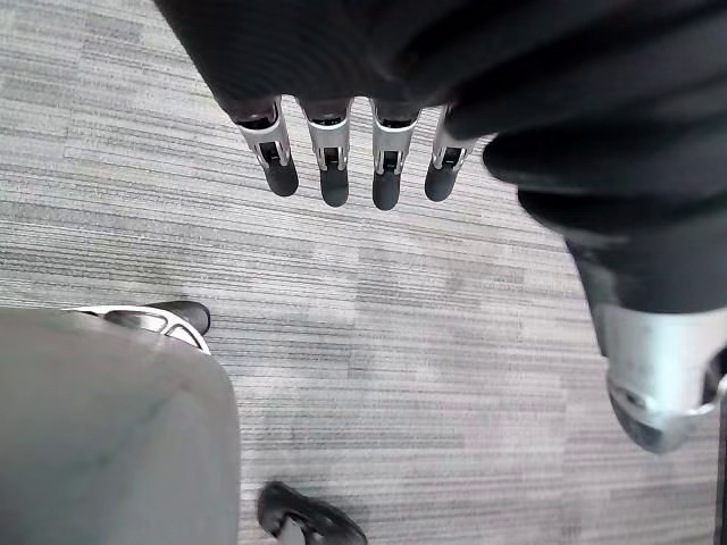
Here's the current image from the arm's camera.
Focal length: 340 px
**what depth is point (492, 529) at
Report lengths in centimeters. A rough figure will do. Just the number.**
66

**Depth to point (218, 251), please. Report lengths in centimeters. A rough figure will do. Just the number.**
56

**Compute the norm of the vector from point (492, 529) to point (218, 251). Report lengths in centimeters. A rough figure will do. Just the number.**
71

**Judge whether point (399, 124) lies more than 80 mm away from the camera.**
Yes

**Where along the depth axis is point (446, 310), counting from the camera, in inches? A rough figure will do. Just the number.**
26

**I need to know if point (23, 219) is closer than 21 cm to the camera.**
No

